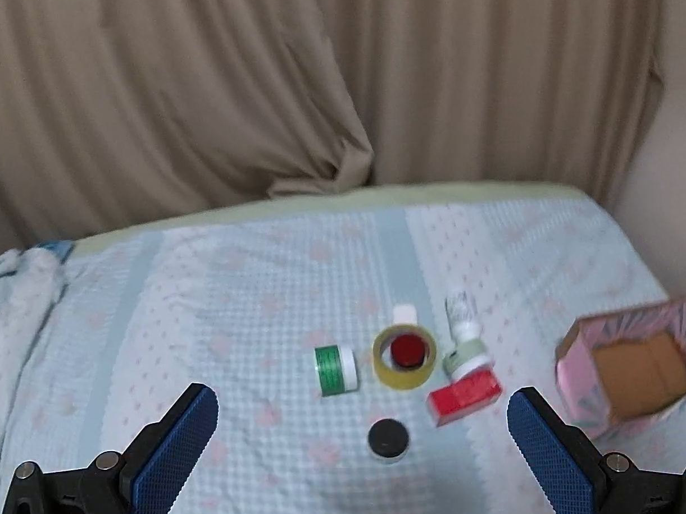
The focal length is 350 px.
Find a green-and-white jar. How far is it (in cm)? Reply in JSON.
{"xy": [335, 369], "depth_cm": 46.1}
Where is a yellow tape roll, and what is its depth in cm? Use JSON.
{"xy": [403, 381], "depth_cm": 49.2}
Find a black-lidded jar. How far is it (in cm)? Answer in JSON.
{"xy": [388, 439], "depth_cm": 41.0}
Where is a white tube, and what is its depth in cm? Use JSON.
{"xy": [466, 329], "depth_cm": 52.6}
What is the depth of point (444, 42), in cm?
64.8
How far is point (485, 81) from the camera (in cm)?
71.0
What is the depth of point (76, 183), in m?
0.721
